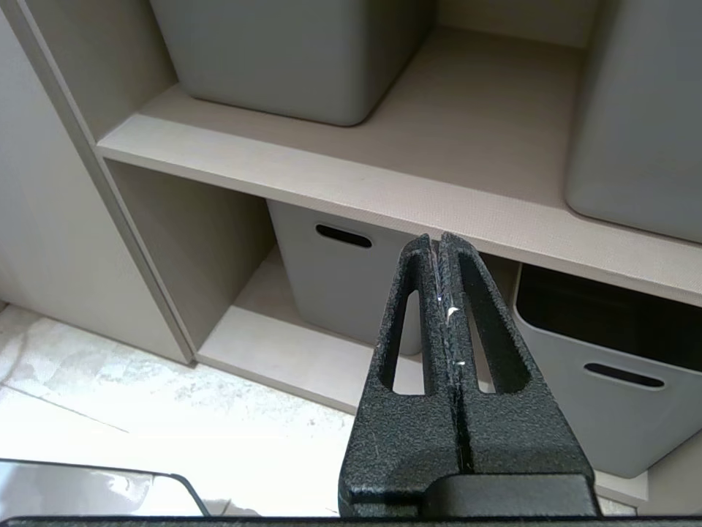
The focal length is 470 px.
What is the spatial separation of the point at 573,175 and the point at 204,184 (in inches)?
20.14

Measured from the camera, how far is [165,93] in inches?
23.21

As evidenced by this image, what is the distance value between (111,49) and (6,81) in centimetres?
9.8

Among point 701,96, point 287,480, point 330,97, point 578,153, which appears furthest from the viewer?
point 287,480

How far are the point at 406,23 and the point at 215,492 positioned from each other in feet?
2.27

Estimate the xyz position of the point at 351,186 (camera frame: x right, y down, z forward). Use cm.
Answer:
(0.1, -7.5, 46.4)

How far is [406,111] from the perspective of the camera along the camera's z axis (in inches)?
21.81

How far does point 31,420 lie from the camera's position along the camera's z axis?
2.635ft

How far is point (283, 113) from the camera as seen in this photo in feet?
1.78

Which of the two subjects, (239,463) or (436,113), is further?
(239,463)

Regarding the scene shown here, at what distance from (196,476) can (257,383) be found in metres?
0.16

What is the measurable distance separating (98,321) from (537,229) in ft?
2.44

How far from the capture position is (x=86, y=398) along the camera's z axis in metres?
0.82

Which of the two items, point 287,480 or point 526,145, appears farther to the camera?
point 287,480

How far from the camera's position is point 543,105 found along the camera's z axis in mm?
560

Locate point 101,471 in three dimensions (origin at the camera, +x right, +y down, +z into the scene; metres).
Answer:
(-0.236, 0.197, 0.473)

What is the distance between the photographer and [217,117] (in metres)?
0.55

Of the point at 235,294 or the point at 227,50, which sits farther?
the point at 235,294

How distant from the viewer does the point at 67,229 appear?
0.64 m

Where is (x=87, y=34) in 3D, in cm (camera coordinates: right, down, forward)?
(-25.4, -22.1, 48.3)

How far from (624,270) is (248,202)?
24.68 inches

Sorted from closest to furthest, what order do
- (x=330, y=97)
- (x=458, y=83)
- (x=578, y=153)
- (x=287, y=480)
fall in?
1. (x=578, y=153)
2. (x=330, y=97)
3. (x=458, y=83)
4. (x=287, y=480)

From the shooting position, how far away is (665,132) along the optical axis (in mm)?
330
